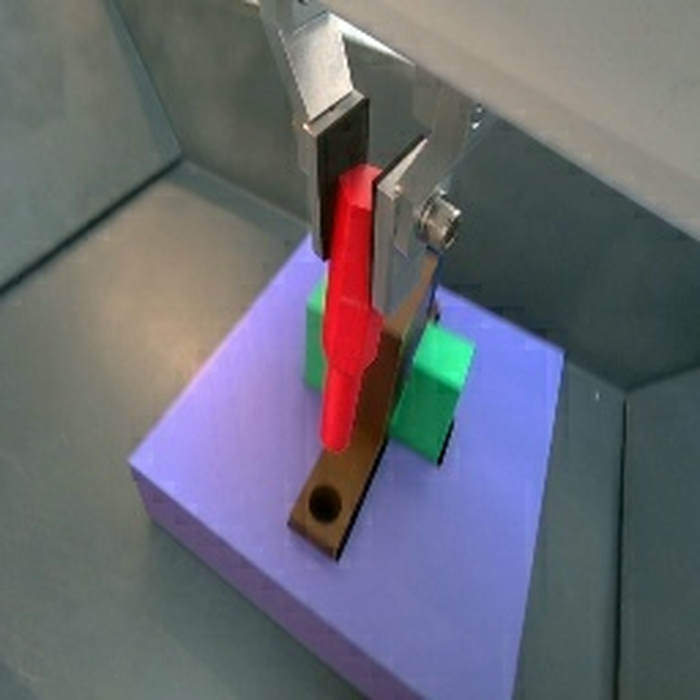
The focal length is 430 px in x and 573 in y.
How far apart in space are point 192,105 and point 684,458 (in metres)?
0.552

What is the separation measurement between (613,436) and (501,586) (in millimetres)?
209

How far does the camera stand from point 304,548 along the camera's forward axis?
0.238 meters

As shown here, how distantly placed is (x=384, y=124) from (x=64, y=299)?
1.072 feet

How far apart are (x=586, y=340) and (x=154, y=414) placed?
0.389 m

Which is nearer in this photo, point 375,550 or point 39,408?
point 375,550

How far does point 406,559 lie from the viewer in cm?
24.1

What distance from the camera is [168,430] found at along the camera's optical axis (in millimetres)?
268

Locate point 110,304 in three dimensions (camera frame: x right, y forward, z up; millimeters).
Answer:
(-216, 395, 31)

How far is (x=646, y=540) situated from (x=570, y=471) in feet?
0.205

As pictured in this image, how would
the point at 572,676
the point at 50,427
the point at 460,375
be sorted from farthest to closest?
1. the point at 50,427
2. the point at 572,676
3. the point at 460,375

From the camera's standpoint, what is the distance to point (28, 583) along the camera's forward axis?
263 millimetres

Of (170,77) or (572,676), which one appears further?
(170,77)

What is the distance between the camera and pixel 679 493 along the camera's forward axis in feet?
1.002

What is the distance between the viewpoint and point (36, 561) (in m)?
0.270

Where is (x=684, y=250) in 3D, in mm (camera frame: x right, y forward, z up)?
(277, 341, 60)

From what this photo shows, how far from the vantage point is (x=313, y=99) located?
0.133 metres

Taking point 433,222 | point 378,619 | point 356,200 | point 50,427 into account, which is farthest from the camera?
point 50,427

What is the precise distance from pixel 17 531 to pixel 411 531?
0.257 metres

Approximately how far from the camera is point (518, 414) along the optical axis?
30.5 cm

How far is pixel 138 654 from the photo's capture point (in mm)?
249

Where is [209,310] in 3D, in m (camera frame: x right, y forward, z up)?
(-0.126, 0.404, 0.028)

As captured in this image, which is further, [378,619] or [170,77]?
[170,77]
